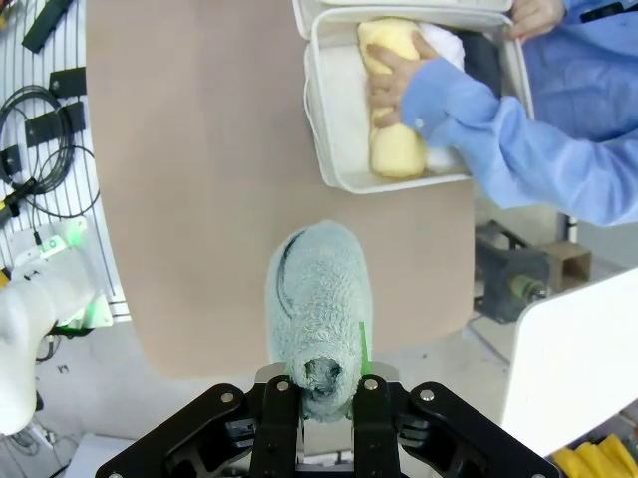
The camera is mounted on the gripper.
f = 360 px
camera depth of the white towel near (438, 45): 41.4 cm
camera-to-spot at (465, 368) distance: 180.0 cm
true distance the spot at (310, 188) to the white towel near (438, 45): 27.8 cm
camera-to-spot at (411, 29) distance: 39.7 cm
farther one between the spot at (310, 188) and the spot at (305, 352): The spot at (310, 188)
depth of the spot at (329, 72): 48.6 cm
the spot at (494, 150) camera depth: 35.1 cm
